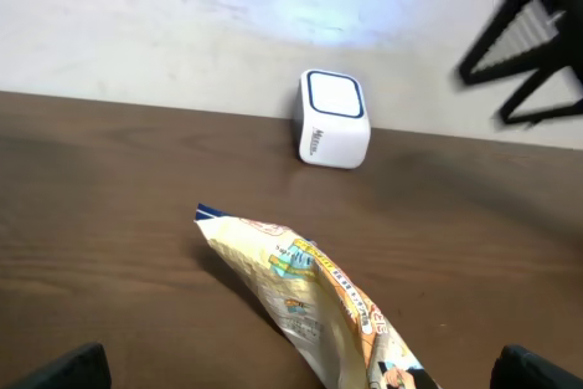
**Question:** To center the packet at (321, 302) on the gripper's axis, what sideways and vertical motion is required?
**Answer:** 15 mm to the right and 75 mm down

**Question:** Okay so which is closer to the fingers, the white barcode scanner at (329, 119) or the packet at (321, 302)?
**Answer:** the packet

